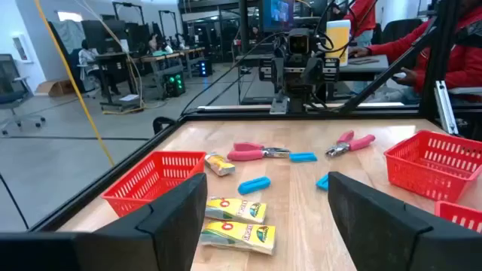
In the wrist camera image, the vertical offset of the yellow crayon pack located at <224, 233> from the gripper's pointing line is 0.16m down.
In the wrist camera image, the vertical offset of the blue eraser located at <250, 187> from the gripper's pointing line is 0.17m down.
Relative to the gripper, the yellow crayon pack located at <224, 233> is on the left.
Right now, the red basket located at <166, 168> is 0.39m from the gripper tips.
The blue eraser located at <250, 187> lies ahead of the gripper tips, along the gripper axis, by 0.27m.
